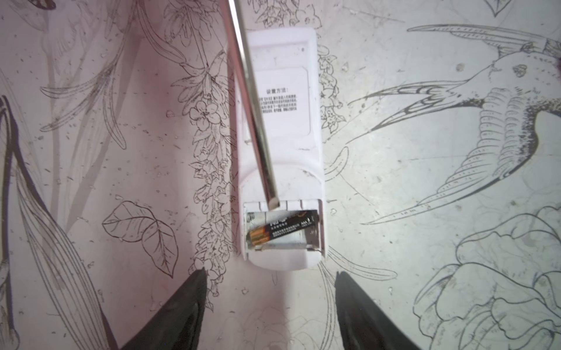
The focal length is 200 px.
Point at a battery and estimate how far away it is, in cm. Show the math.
Pixel: (304, 219)
Edge pixels: (249, 239), (316, 214)
Span in the image = √((316 - 249)² + (239 - 214)²) = 72 px
Actual span ≈ 4.6 cm
Distance = focal length · actual span / span in the image = 200 · 4.6 / 72 = 12.8 cm
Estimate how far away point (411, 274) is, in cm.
13.4
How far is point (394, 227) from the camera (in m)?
0.135
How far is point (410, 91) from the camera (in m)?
0.136
